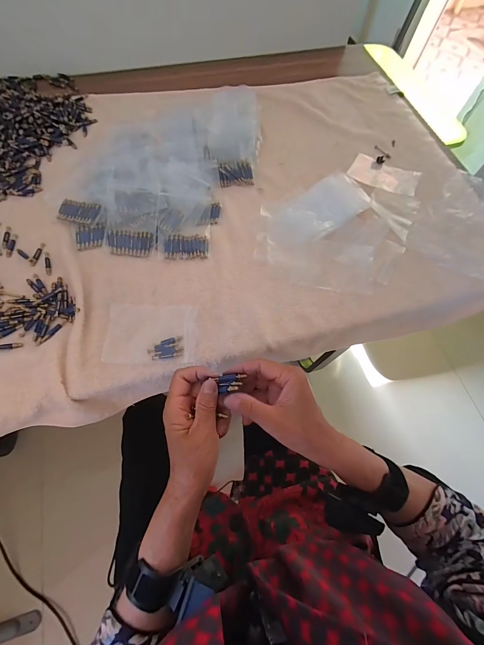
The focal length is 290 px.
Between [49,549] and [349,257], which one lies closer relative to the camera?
[349,257]

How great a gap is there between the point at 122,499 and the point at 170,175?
580 millimetres

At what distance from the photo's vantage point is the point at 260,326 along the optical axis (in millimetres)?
397

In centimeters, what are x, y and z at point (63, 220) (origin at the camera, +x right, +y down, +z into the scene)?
(-28.1, -16.0, 45.2)

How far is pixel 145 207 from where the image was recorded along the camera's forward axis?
17.62 inches

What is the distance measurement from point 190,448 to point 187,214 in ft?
1.139

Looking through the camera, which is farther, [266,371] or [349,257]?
[349,257]

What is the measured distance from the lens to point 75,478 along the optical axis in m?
1.046

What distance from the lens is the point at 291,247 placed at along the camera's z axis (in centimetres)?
44.4

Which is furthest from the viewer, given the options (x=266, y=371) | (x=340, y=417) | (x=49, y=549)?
(x=340, y=417)

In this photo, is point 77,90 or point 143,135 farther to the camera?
point 77,90

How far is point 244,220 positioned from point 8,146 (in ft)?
1.448

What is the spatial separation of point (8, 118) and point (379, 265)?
698mm

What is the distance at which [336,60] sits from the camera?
74.3 centimetres

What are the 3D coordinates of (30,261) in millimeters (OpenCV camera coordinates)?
(-311, -90, 423)

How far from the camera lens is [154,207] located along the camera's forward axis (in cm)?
44.8

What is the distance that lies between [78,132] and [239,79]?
0.426 m

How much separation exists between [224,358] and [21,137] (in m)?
0.551

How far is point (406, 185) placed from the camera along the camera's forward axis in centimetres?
50.5

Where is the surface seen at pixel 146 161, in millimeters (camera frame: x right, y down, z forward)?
(-158, -266, 476)

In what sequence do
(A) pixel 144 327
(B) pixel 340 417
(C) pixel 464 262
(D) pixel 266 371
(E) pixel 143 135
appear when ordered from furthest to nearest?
(B) pixel 340 417 → (E) pixel 143 135 → (C) pixel 464 262 → (A) pixel 144 327 → (D) pixel 266 371

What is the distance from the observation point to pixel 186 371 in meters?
0.300

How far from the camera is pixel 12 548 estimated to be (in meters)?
0.883
